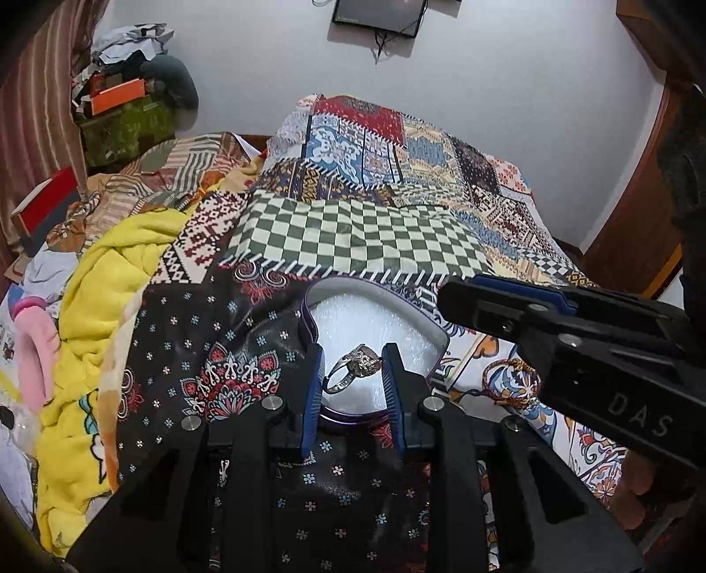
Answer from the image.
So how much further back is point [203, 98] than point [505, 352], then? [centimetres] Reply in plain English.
Something like 86.6 cm.
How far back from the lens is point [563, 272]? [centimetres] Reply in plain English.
Estimated at 34.4 cm.
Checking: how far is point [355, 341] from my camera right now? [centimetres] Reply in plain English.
17.0 cm, roughly.
